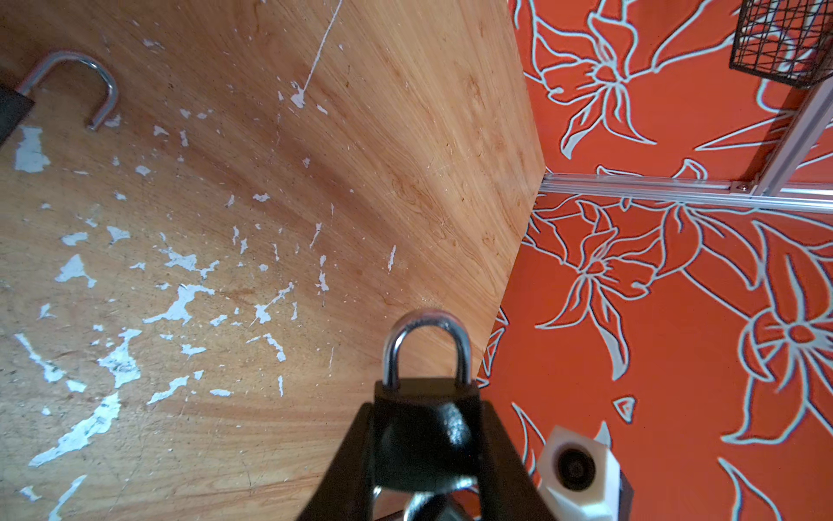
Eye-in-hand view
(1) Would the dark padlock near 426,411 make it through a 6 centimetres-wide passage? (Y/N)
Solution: Y
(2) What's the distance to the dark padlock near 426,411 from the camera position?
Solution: approximately 0.082 metres
